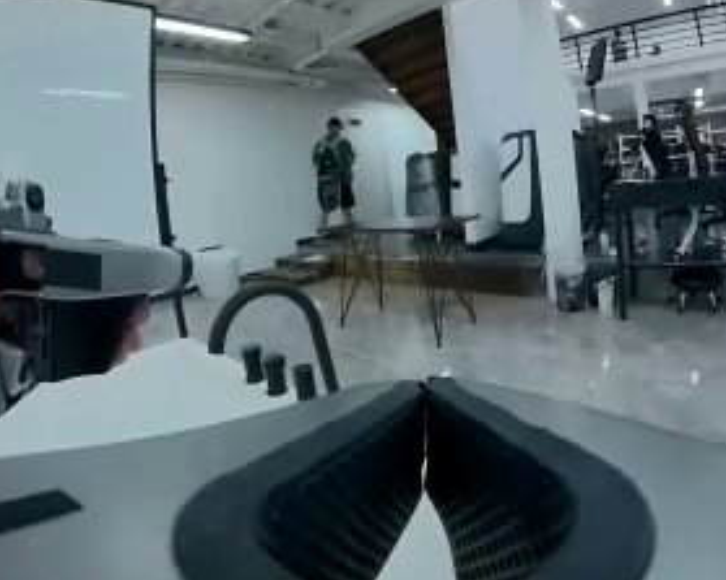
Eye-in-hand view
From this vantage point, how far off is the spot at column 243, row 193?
466 cm.
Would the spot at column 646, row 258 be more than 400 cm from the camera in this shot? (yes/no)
No.
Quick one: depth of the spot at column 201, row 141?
427 cm.
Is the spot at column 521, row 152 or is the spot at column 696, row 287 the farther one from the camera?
The spot at column 521, row 152.
